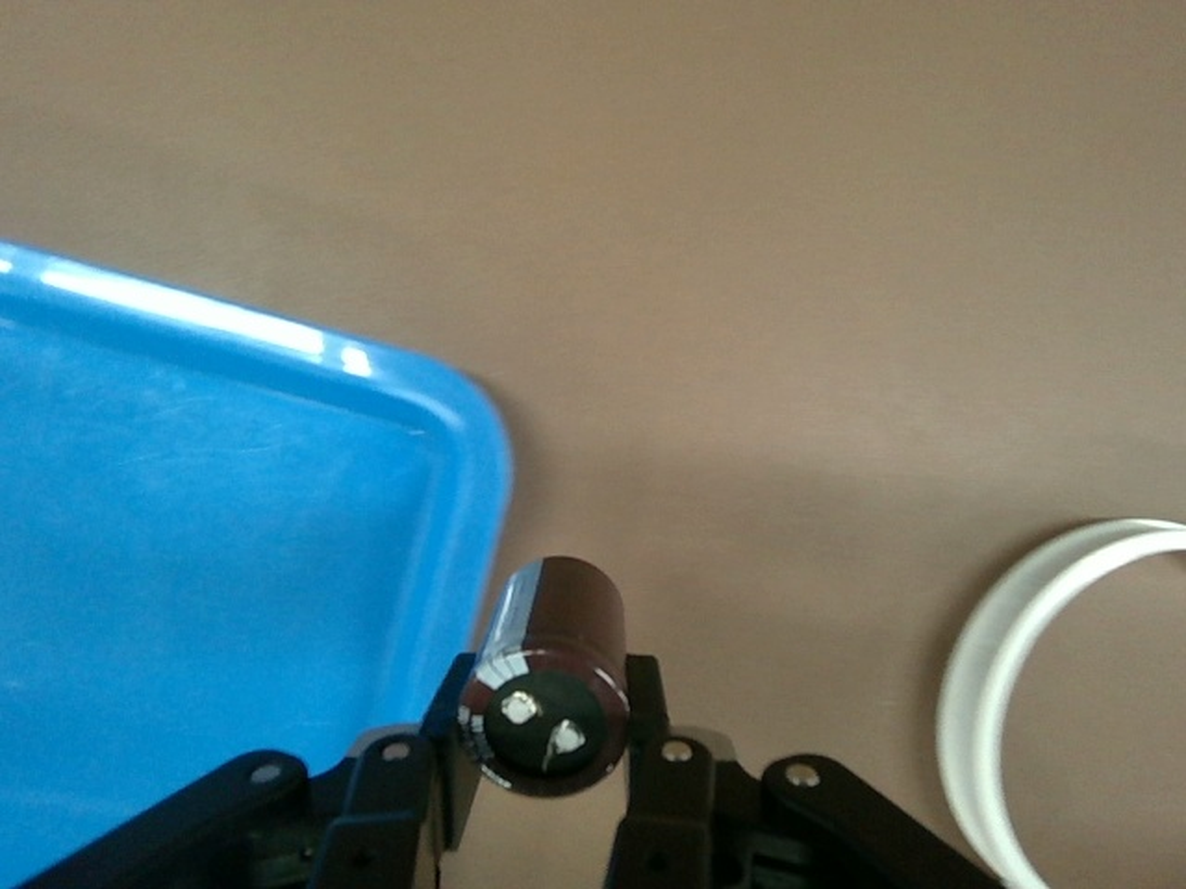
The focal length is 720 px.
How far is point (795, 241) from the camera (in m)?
0.263
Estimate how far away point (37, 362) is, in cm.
23.1
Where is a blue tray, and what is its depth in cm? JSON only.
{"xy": [252, 500], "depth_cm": 24.2}
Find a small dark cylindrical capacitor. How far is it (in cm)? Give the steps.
Location: (545, 708)
Endpoints: (473, 676), (623, 676)
Apparent span = 623 − 473 = 150 px
Physical span ≈ 2.6 cm
Distance from the camera = focal length × physical span ÷ apparent span = 720 × 2.6 ÷ 150 = 12.5 cm
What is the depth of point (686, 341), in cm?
26.0
